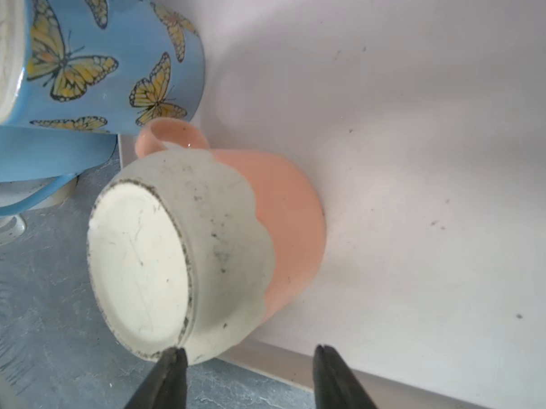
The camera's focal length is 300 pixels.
### Sliding the butterfly mug @ (77,56) straight sideways in the image until it meets the peach mug @ (206,227), which direction would it travel: right or left?
Options: left | right
right

### If the image were wrongly displayed as its mirror image, which way would one look from the peach mug @ (206,227) to find the butterfly mug @ (77,56), right or left?
Options: left | right
right

